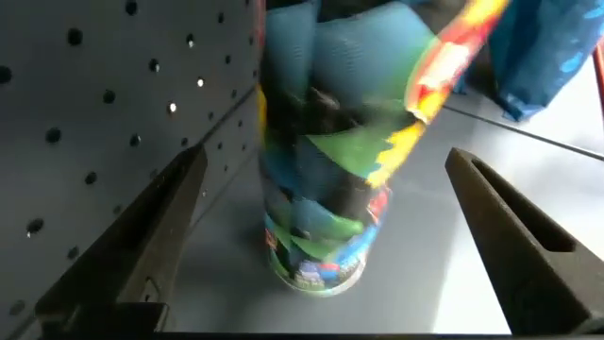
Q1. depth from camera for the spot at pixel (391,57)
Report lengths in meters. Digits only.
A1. 0.067

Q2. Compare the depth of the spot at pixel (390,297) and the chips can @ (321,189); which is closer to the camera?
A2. chips can @ (321,189)

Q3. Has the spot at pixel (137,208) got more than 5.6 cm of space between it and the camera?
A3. yes

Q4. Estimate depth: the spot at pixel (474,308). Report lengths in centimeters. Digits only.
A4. 17.3

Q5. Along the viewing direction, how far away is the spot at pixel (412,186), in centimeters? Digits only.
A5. 21.9

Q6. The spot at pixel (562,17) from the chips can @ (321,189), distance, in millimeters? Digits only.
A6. 287

